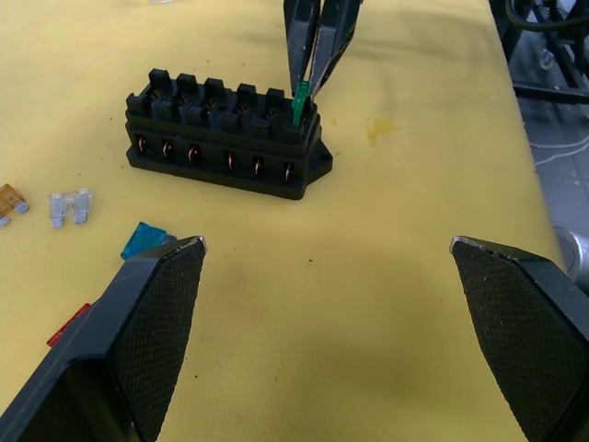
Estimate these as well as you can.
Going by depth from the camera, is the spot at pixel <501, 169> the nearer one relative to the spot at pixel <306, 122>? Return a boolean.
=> false
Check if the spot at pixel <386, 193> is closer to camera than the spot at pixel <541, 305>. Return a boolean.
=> false
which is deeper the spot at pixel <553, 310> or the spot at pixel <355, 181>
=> spot at pixel <355, 181>
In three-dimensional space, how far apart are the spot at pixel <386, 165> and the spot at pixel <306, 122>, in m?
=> 0.051
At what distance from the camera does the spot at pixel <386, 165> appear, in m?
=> 0.186
